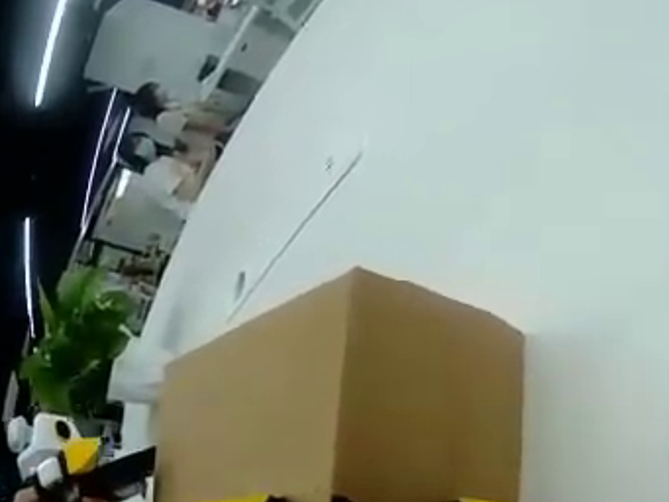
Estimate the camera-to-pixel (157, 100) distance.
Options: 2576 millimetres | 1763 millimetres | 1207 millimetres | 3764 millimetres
2576 millimetres

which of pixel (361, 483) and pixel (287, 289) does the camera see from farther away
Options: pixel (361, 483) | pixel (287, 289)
pixel (287, 289)

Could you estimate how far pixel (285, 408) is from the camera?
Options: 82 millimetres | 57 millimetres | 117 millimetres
117 millimetres

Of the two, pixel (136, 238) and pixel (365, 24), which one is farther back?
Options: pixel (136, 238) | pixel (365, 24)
pixel (136, 238)

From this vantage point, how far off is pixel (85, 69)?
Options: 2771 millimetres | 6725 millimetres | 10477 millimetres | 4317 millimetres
4317 millimetres

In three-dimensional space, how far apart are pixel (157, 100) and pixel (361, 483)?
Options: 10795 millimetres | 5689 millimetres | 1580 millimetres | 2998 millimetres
2998 millimetres

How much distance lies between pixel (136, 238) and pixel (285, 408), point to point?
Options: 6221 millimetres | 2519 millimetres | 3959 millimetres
6221 millimetres

